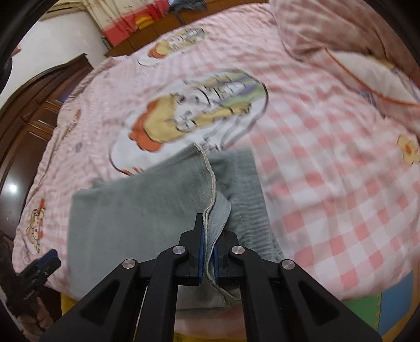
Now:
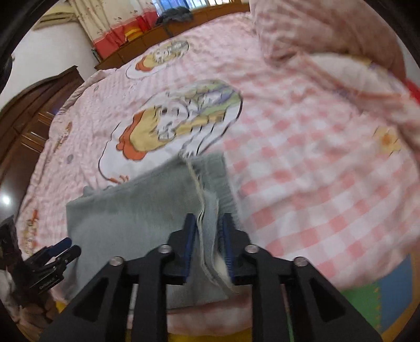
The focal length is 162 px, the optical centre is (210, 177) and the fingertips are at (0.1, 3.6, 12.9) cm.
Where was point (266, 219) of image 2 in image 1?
[297, 224]
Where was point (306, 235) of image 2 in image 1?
[334, 242]
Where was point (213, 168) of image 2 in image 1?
[243, 165]
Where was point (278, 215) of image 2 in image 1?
[309, 220]
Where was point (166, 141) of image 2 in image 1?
[185, 131]
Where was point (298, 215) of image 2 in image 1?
[328, 221]
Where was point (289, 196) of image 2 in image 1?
[320, 200]
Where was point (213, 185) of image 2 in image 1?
[242, 182]
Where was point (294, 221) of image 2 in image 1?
[325, 227]
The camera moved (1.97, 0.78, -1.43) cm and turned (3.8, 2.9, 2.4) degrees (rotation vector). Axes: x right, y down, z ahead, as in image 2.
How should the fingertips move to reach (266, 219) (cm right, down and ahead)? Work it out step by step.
Match in image 1: (297, 224)
Lens distortion: too large to triangulate
Estimated depth ≈ 13.4 cm
Right of the camera ≈ 5.0 cm
Down from the camera ≈ 3.8 cm
Offset = (right, down, depth) − fingertips = (5.0, 3.8, 13.4) − (0.1, 3.6, 12.9) = (4.9, 0.2, 0.5) cm
Would closing now pinch that exact spot? maybe
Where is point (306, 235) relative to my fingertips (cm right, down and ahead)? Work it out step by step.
Match in image 1: (334, 242)
Lens distortion: too large to triangulate
Estimated depth ≈ 11.4 cm
Right of the camera ≈ 8.1 cm
Down from the camera ≈ 4.9 cm
Offset = (right, down, depth) − fingertips = (8.1, 4.9, 11.4) − (0.1, 3.6, 12.9) = (8.0, 1.3, -1.5) cm
Would closing now pinch that exact spot? no
